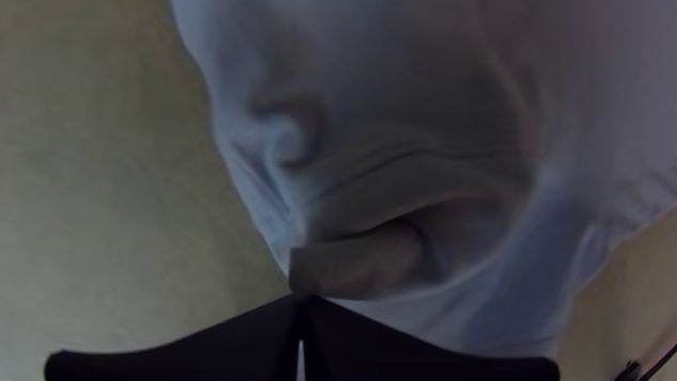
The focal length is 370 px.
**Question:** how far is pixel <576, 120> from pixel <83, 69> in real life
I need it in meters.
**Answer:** 0.227 m.

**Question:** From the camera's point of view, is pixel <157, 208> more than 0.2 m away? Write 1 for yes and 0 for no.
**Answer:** 0

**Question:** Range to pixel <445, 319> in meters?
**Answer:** 0.160 m.

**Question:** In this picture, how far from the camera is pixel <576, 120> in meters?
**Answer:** 0.161 m.

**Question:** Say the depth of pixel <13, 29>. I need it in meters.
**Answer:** 0.101 m.

